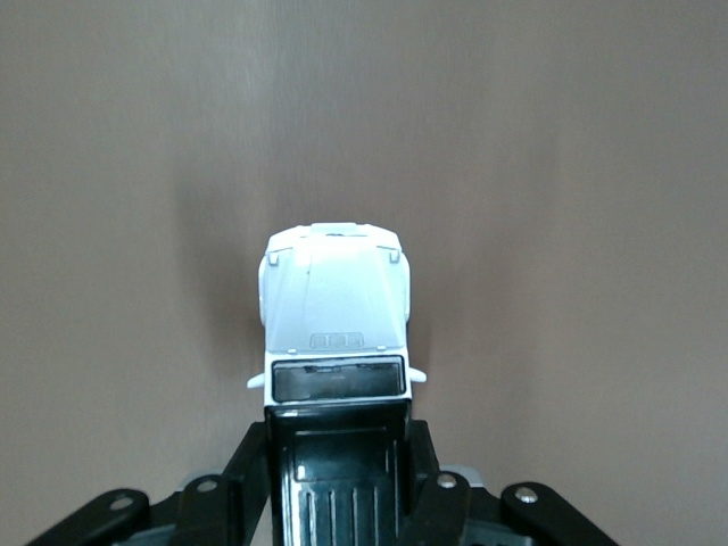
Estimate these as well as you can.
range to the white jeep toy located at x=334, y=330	13.5 cm
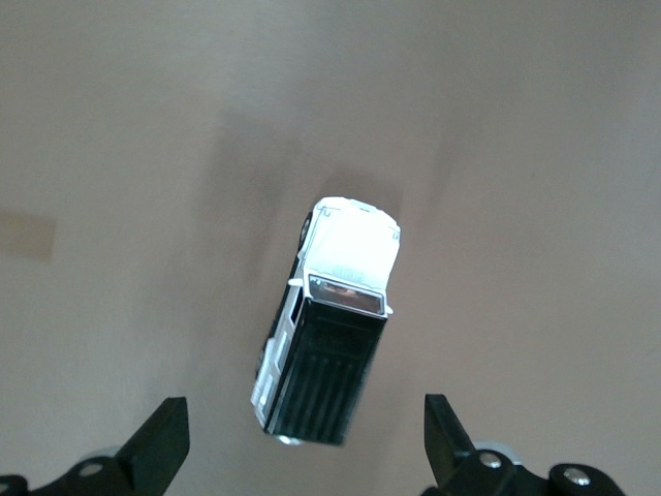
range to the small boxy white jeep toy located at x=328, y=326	18.4 cm
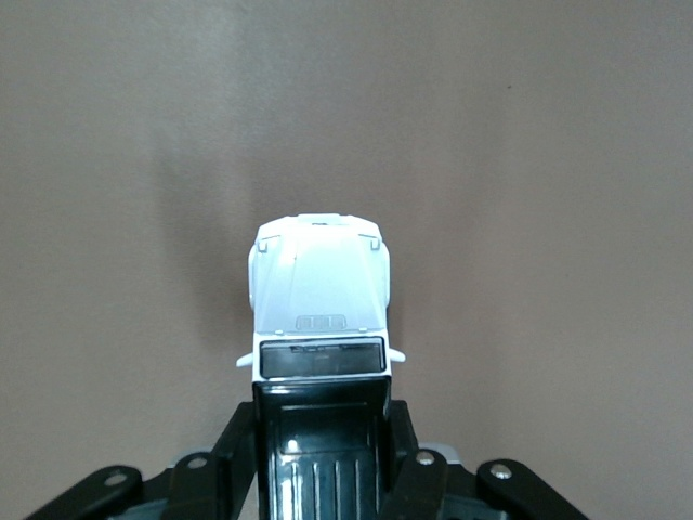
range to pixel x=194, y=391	18.0 cm
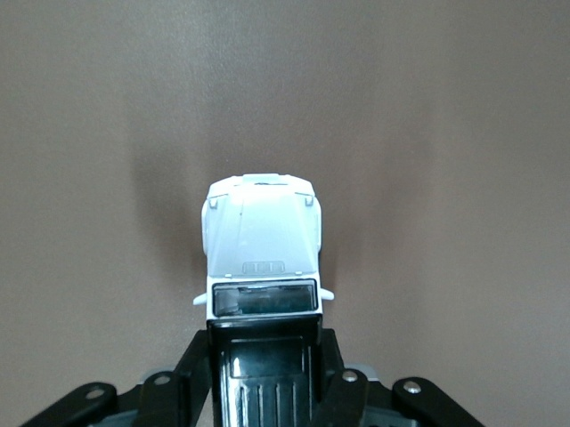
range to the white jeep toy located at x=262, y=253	13.6 cm
